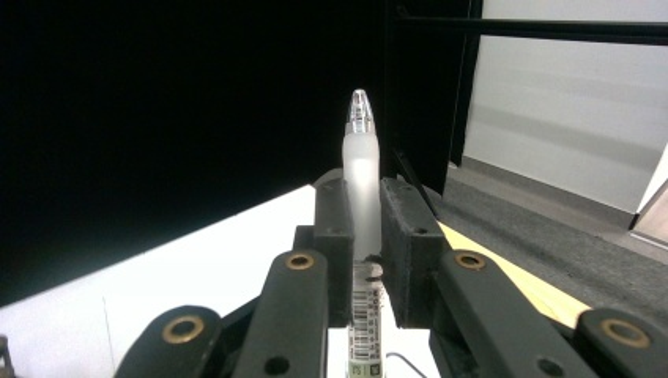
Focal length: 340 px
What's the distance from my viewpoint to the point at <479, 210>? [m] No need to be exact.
1.5
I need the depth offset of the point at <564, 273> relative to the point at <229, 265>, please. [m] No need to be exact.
0.8
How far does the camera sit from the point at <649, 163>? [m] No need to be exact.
1.2
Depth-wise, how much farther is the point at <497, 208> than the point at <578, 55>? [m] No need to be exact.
0.3
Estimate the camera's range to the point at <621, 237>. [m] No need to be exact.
1.3
